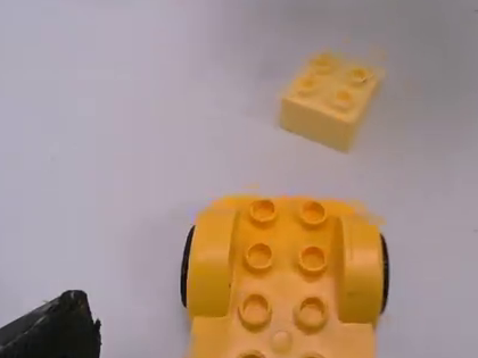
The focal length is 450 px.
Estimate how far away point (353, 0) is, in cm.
26.7
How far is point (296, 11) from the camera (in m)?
0.26
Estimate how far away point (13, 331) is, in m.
0.07
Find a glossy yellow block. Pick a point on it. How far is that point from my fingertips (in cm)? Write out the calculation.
Where the fingertips would meet: at (307, 317), depth ≈ 9.5 cm
Glossy yellow block: at (287, 289), depth ≈ 13.2 cm
Forward = object depth - fingertip depth = 13.2 - 9.5 = 3.7 cm
Right of the fingertips ≈ -0.6 cm
Down from the fingertips ≈ 0.5 cm
Total distance = √(forward² + right² + down²) = √(3.7² + (-0.6)² + 0.5²) = 3.8 cm
